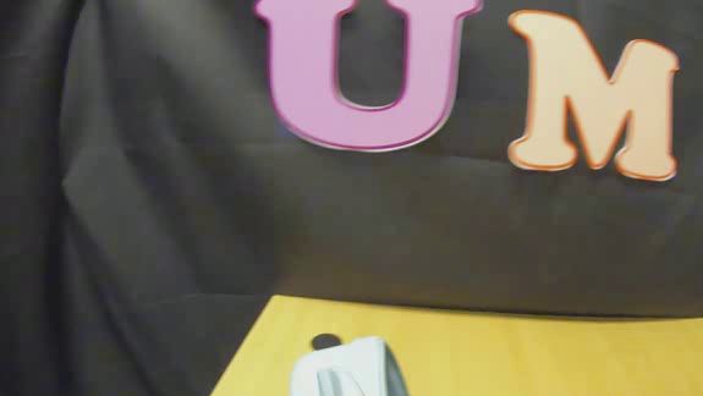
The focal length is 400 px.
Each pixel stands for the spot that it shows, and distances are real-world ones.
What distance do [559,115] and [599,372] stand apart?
49.3 centimetres

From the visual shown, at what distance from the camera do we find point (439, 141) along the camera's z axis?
1.954ft

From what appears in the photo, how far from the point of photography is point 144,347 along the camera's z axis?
75.7cm

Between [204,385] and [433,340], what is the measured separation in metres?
0.615

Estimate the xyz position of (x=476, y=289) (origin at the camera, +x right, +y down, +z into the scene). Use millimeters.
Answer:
(237, 190, 694)

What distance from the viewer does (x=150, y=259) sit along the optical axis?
2.385 ft

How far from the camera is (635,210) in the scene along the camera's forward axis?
1.914 feet

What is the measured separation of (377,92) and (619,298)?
0.660m

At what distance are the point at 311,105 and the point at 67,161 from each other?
47.9 centimetres

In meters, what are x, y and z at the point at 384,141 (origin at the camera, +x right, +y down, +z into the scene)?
(0.050, -0.102, 0.607)

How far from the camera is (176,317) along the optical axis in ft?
2.525

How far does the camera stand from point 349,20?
546 millimetres

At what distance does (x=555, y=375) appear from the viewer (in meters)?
0.507

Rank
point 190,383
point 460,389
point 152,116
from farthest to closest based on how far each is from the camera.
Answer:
point 190,383 → point 152,116 → point 460,389

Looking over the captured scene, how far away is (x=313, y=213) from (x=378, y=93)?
256 mm

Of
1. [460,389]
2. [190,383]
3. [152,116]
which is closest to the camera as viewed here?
[460,389]

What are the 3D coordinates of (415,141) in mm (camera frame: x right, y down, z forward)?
(97, -103, 599)

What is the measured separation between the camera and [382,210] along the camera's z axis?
65.9 centimetres

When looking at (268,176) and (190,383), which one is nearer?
(268,176)

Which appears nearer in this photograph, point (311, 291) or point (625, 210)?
point (625, 210)

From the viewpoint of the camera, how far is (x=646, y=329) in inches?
23.99

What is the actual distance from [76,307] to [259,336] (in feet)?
1.319
